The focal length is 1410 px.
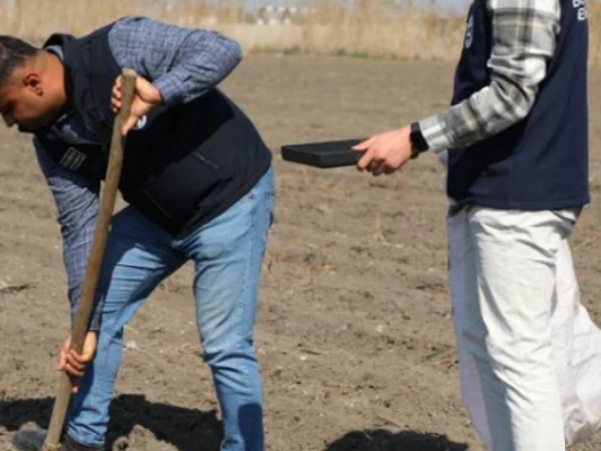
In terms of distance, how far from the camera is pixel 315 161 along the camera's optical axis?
362 centimetres

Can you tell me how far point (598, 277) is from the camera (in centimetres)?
695

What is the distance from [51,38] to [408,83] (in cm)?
1260

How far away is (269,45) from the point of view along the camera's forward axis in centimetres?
2446

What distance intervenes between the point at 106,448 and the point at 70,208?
1011 mm

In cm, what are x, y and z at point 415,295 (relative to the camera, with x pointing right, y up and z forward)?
(54, -33, 665)

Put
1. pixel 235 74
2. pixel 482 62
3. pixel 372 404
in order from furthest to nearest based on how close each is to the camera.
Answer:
1. pixel 235 74
2. pixel 372 404
3. pixel 482 62

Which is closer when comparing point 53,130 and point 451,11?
point 53,130

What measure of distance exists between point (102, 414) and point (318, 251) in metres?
3.03

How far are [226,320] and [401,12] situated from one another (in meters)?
19.4

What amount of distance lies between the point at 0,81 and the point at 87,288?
686mm

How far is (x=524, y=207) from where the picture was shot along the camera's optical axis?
3555 mm

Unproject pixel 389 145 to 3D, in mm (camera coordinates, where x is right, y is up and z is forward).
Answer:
(226, 205, 3600)

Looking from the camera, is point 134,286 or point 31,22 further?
point 31,22

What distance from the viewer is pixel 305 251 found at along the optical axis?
748 centimetres

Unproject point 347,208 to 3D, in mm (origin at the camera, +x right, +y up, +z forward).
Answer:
(288, 104, 8673)

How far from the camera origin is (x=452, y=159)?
3735mm

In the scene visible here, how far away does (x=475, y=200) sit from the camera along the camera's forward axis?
364 cm

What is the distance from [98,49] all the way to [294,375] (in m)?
1.97

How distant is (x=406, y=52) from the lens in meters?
22.5

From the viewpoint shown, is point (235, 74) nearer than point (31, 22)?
Yes

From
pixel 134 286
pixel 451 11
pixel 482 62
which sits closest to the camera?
pixel 482 62

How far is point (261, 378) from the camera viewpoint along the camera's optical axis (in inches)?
218
